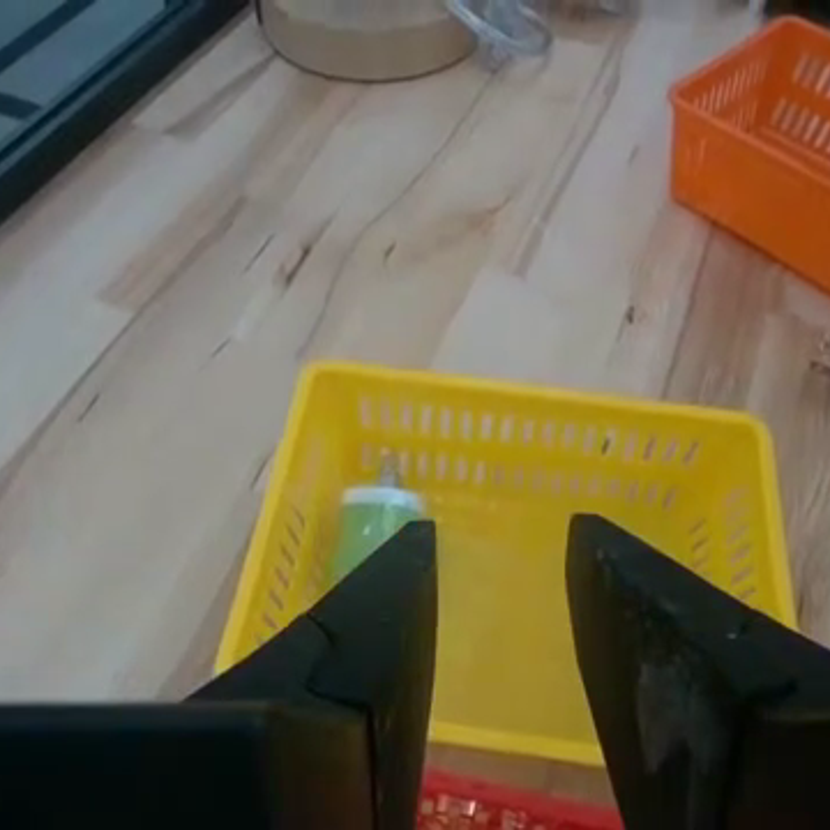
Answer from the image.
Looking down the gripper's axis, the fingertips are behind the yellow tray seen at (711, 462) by 0.136 m.
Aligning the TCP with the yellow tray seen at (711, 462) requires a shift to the right.
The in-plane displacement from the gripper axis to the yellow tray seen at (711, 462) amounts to 0.081 m to the right and 0.043 m down.
